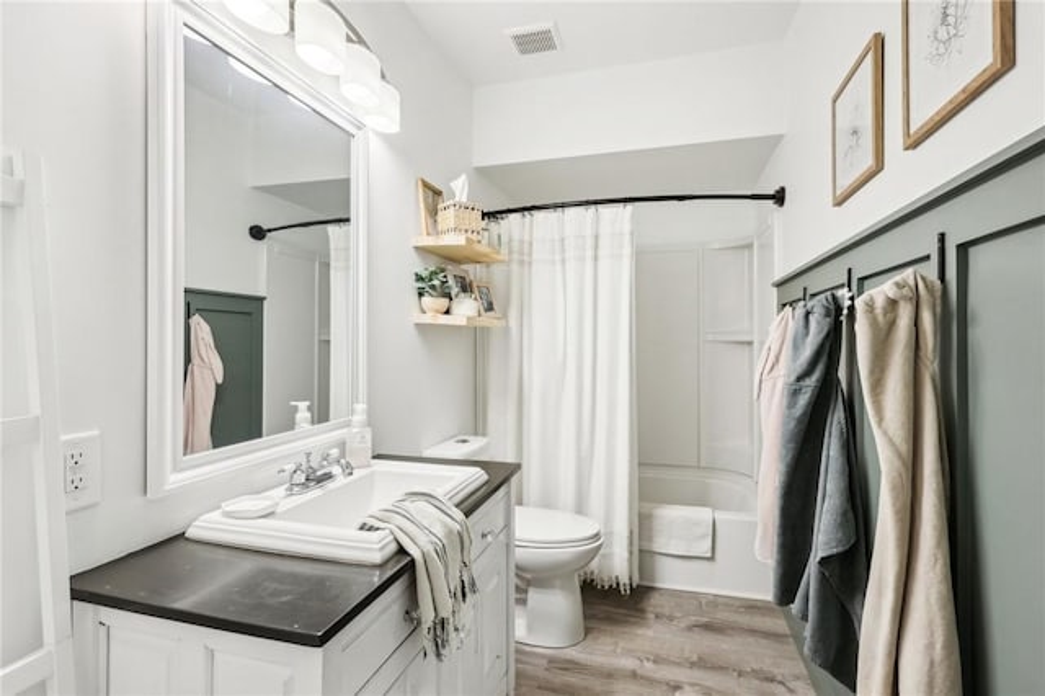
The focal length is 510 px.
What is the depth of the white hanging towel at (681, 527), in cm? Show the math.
Edges: (638, 531), (714, 531)
Actual size ≈ 38.8 cm
Apparent size = 714 - 638 = 76 px
Depth = focal length · actual size / apparent size = 510 · 38.8 / 76 = 260.4 cm
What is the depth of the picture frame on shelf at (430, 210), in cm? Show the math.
Edges: (423, 177), (427, 236)
Actual size ≈ 25.5 cm
Apparent size = √((427 - 423)² + (236 - 177)²) = 59 px
Depth = focal length · actual size / apparent size = 510 · 25.5 / 59 = 220.4 cm
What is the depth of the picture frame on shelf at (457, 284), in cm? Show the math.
Edges: (451, 266), (456, 298)
Actual size ≈ 15.2 cm
Apparent size = √((456 - 451)² + (298 - 266)²) = 32 px
Depth = focal length · actual size / apparent size = 510 · 15.2 / 32 = 242.2 cm
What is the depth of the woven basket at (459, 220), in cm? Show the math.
Edges: (436, 219), (483, 219)
Actual size ≈ 20.2 cm
Apparent size = 483 - 436 = 47 px
Depth = focal length · actual size / apparent size = 510 · 20.2 / 47 = 219.2 cm
